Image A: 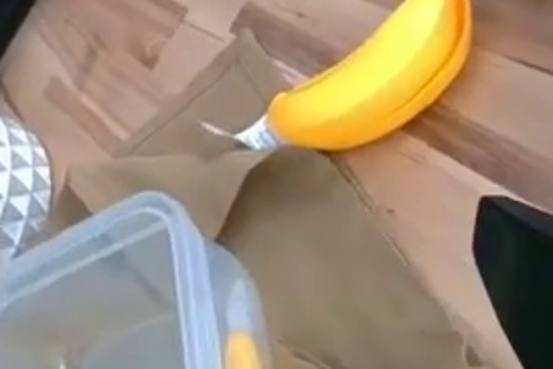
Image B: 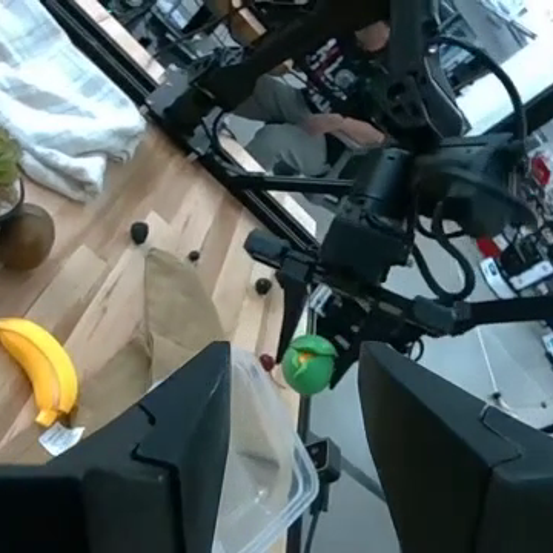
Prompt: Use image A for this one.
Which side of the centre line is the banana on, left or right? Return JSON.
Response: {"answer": "right"}

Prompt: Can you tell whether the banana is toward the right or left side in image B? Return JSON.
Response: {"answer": "left"}

